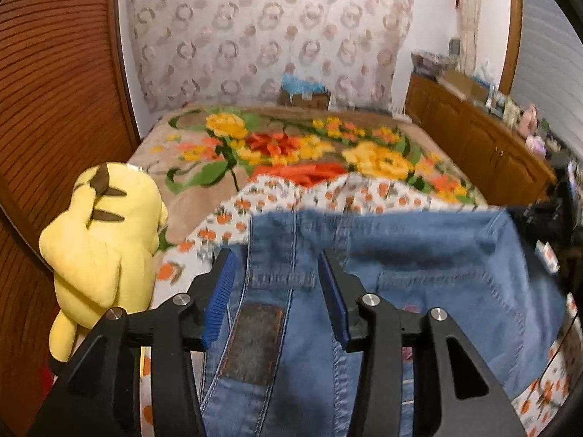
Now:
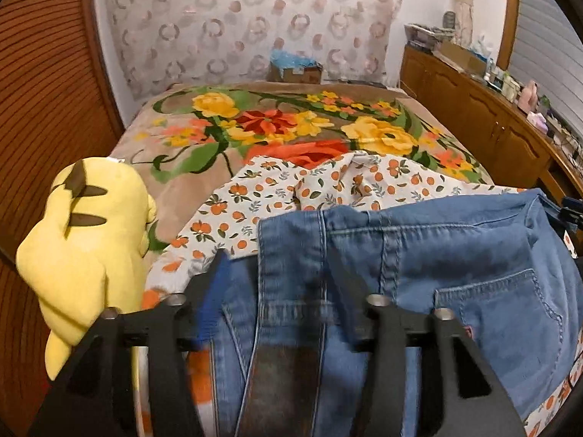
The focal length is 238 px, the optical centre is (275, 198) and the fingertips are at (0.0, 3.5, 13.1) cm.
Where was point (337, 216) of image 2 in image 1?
[305, 214]
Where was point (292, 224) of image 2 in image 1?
[273, 219]
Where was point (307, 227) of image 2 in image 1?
[284, 220]
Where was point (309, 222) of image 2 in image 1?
[285, 217]
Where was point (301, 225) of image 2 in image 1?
[279, 219]
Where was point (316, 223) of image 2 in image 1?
[290, 218]
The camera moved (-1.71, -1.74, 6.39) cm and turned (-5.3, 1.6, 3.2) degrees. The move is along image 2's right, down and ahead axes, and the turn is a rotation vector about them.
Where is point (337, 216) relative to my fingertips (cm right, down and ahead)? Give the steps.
In image 1: (305, 214)
Lens distortion: small
Corrected for the turn = (305, 214) rotated by (5.3, -1.6, -3.2) degrees = (298, 190)
Shift in x = 298 − 337 = -39 px
Pixels from centre = 298 − 275 = 23 px
Depth = (focal length × move right − pixels from centre × move ahead) ÷ shift = (238 × (-1.71) − 23 × 6.39) ÷ (-39) = (-406.98 − 146.97) ÷ (-39) = -553.95 ÷ (-39) = 14.2 cm
Right of the camera = (x − centre x) × depth ÷ focal length = (337 − 275) × 14.2 ÷ 238 = 3.7 cm
Down from the camera = (y − centre y) × depth ÷ focal length = (216 − 198) × 14.2 ÷ 238 = 1.1 cm
From the fingertips = (right, down, depth) − fingertips = (3.7, 1.1, 14.2) − (0.0, 3.5, 13.1) = (3.7, -2.4, 1.1) cm
Between the fingers? no
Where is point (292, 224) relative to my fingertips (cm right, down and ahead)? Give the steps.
In image 1: (273, 219)
Lens distortion: small
Corrected for the turn = (273, 219) rotated by (5.3, -1.6, -3.2) degrees = (267, 197)
Shift in y = 197 − 224 = -27 px
Pixels from centre = 197 − 198 = -1 px
Depth = (focal length × move down − pixels from centre × move ahead) ÷ shift = (238 × (-1.74) − (-1) × 6.39) ÷ (-27) = (-414.12 − (-6.39)) ÷ (-27) = -407.73 ÷ (-27) = 15.1 cm
Right of the camera = (x − centre x) × depth ÷ focal length = (292 − 275) × 15.1 ÷ 238 = 1.1 cm
Down from the camera = (y − centre y) × depth ÷ focal length = (224 − 198) × 15.1 ÷ 238 = 1.6 cm
From the fingertips = (right, down, depth) − fingertips = (1.1, 1.6, 15.1) − (0.0, 3.5, 13.1) = (1.1, -1.9, 2.0) cm
Between the fingers? no
